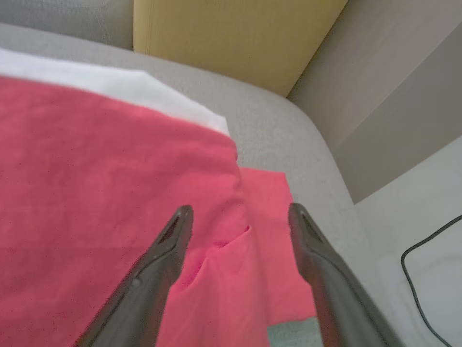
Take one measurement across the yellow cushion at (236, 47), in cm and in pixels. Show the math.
Physical size ≈ 31.2 cm
Endpoints: (134, 47), (317, 47)
Apparent size = 317 − 134 = 183 px
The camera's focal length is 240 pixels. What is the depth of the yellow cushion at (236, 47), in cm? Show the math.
Distance from the camera = focal length × physical size / apparent size = 240 × 31.2 / 183 = 40.9 cm
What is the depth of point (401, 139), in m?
0.415
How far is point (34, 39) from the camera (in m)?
0.246
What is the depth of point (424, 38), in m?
0.278
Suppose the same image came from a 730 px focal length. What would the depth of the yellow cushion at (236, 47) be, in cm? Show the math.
Distance from the camera = focal length × physical size / apparent size = 730 × 31.2 / 183 = 124.5 cm
